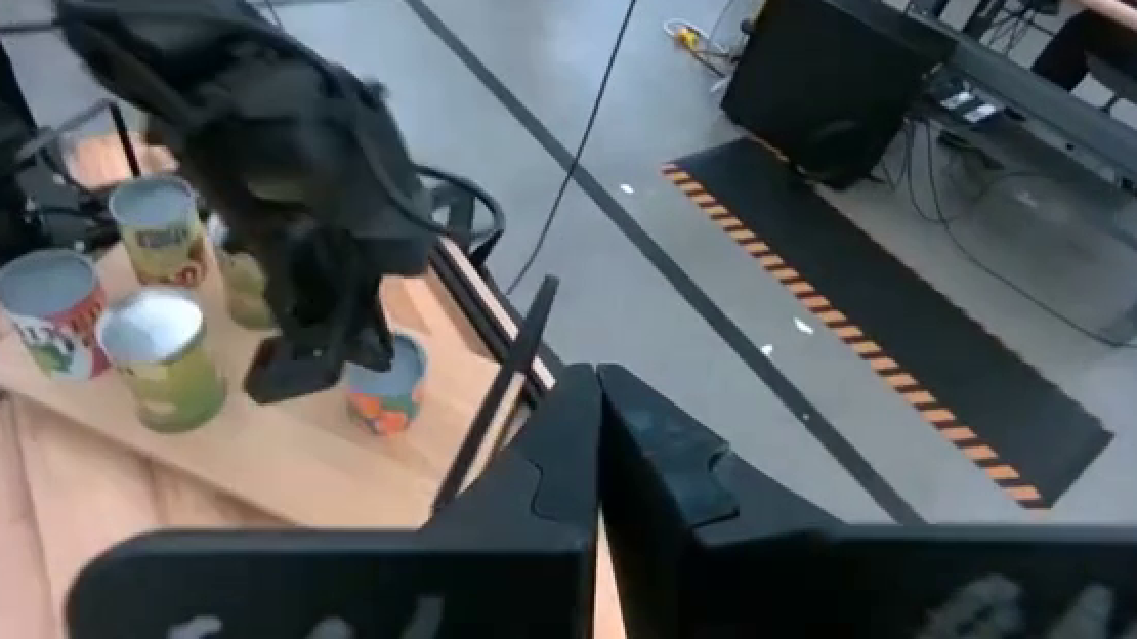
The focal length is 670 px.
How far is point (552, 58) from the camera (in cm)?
288.5
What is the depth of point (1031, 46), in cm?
255.0
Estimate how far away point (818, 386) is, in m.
1.85
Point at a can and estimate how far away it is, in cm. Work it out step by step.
Position in the image: (154, 324)
Endpoints: (133, 295), (200, 422)
Size in the image = √((200 − 133)² + (422 − 295)²) = 144 px
Actual size ≈ 10.8 cm
Distance = focal length × actual size / size in the image = 670 × 10.8 / 144 = 50.3 cm
